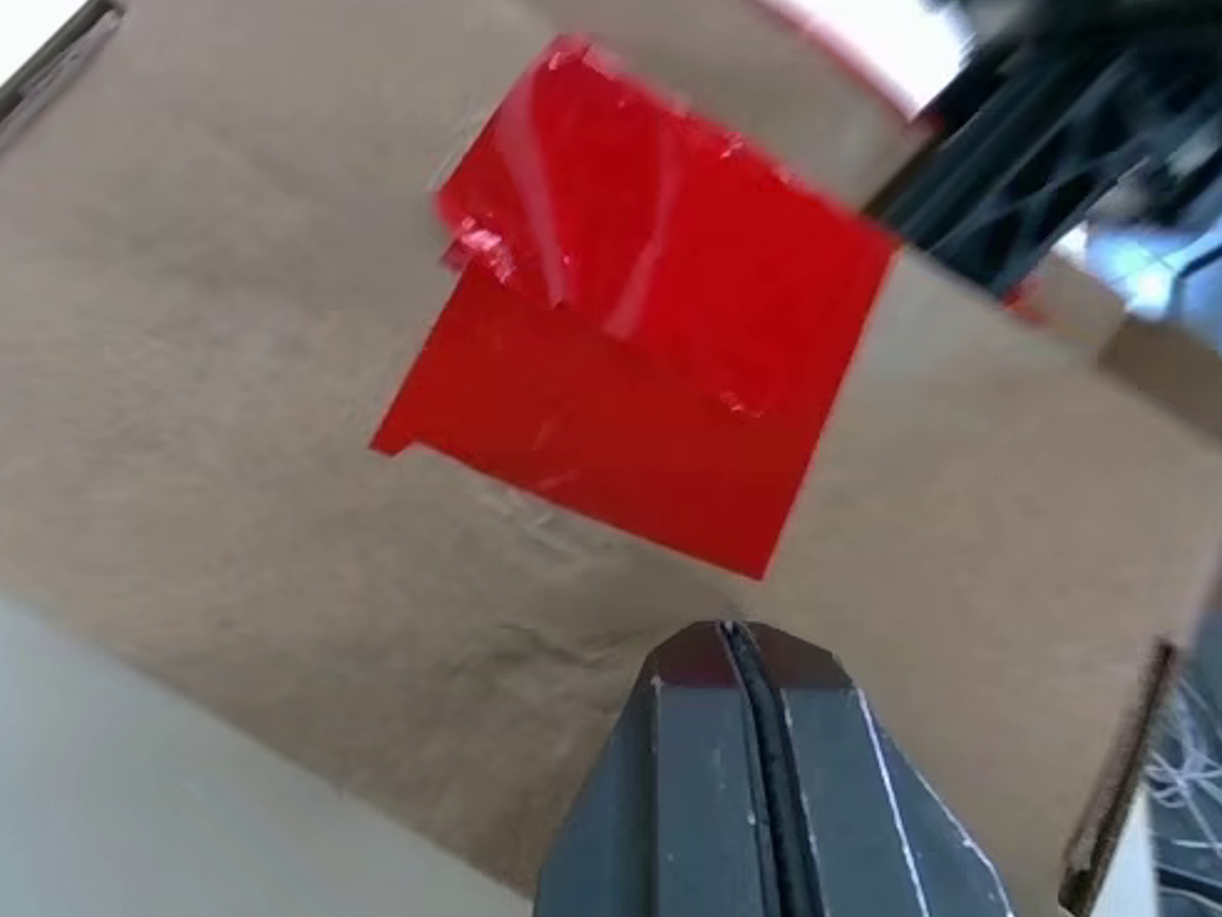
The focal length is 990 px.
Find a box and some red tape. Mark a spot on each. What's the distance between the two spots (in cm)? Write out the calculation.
Box: at (140, 351), depth ≈ 9.8 cm
Red tape: at (637, 359), depth ≈ 11.1 cm
Difference across the image ≈ 5.0 cm
Depth difference = 11.1 − 9.8 = 1.3 cm
Distance = √(difference across the image² + depth difference²) = √(5.0² + 1.3²) = 5.2 cm
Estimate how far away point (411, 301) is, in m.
0.107
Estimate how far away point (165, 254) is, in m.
0.101
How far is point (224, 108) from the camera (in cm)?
10.7
